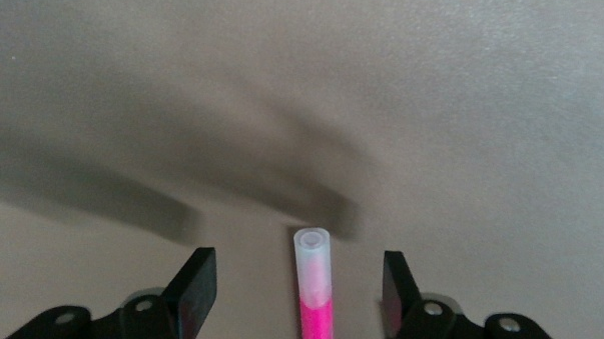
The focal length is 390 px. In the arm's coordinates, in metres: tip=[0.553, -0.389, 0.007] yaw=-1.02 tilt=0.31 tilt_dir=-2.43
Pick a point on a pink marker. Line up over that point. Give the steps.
Pink marker: pixel (316, 290)
Where the gripper would land: (299, 270)
Error right in the picture ≈ 0.007 m
Error up in the picture ≈ -0.011 m
Picture right, in the arm's axes = (cos(yaw), sin(yaw)) = (cos(-1.02), sin(-1.02)) = (0.523, -0.852)
Picture up, in the arm's axes = (-sin(yaw), cos(yaw)) = (0.852, 0.523)
Move = error right · picture right + error up · picture up = 0.007 · (0.523, -0.852) + (-0.011) · (0.852, 0.523) = (-0.006, -0.012) m
Target = tip + move = (0.553, -0.389) + (-0.006, -0.012) = (0.547, -0.401) m
Distance to move = √((-0.006)² + (-0.012)²) = 0.013 m
Lined up to begin with (within 0.02 m)? 0.013 < 0.02, so yes
